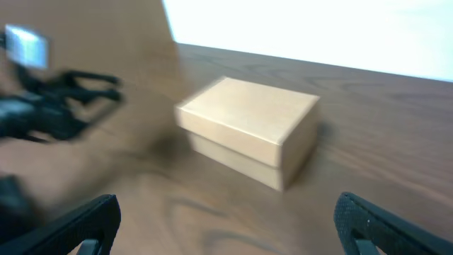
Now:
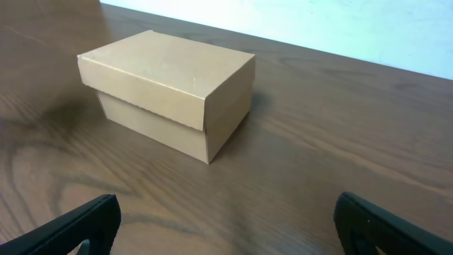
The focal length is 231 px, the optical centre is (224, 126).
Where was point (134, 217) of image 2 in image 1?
[224, 234]
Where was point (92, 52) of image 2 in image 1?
[186, 103]
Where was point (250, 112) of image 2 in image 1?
[315, 144]
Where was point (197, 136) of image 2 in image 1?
[273, 171]
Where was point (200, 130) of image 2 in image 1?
[276, 167]
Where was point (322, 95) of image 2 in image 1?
[389, 124]
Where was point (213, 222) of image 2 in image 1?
[289, 244]
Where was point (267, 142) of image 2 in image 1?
[334, 172]
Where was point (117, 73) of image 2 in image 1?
[209, 121]
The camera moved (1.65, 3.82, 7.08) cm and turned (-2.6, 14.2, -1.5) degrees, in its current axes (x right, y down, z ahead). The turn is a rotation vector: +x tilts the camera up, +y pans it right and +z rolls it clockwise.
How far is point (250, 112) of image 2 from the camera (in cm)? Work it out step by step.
Same point in image 1: (315, 144)
Lens distortion: small
Corrected for the turn = (315, 144) rotated by (2.6, -14.2, 1.5) degrees = (253, 134)
Disparity in y = 134 − 112 = 22 px
Pixels from centre = 134 − 126 = 8 px
Depth = (focal length × move down − pixels from centre × move ahead) ÷ disparity = (231 × 3.82 − 8 × 7.08) ÷ 22 = (882.42 − 56.64) ÷ 22 = 825.78 ÷ 22 = 37.5 cm
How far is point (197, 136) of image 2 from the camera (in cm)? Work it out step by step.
Same point in image 1: (273, 171)
Lens distortion: small
Corrected for the turn = (273, 171) rotated by (2.6, -14.2, 1.5) degrees = (214, 160)
Disparity in y = 160 − 136 = 24 px
Pixels from centre = 160 − 126 = 34 px
Depth = (focal length × move down − pixels from centre × move ahead) ÷ disparity = (231 × 3.82 − 34 × 7.08) ÷ 24 = (882.42 − 240.72) ÷ 24 = 641.7 ÷ 24 = 26.7 cm
